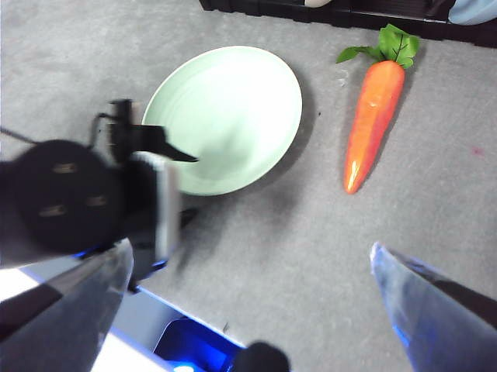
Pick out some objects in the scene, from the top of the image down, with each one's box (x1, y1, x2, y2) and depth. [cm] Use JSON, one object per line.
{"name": "orange carrot", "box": [337, 25, 419, 194], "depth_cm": 34.8}
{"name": "pale green plate", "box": [142, 46, 302, 195], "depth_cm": 43.0}

